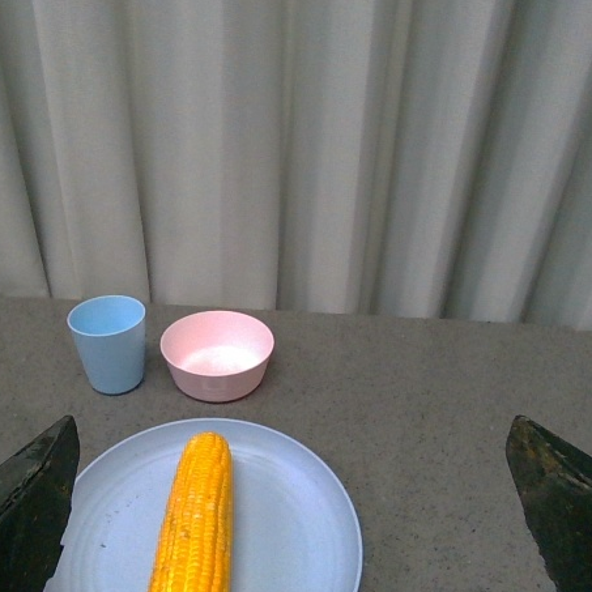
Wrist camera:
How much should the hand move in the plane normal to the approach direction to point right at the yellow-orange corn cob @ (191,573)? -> Left: 38mm and down: 230mm.
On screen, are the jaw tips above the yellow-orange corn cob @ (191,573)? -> Yes.
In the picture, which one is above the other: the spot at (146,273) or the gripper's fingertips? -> The spot at (146,273).
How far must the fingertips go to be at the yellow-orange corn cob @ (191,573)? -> Approximately 262mm.
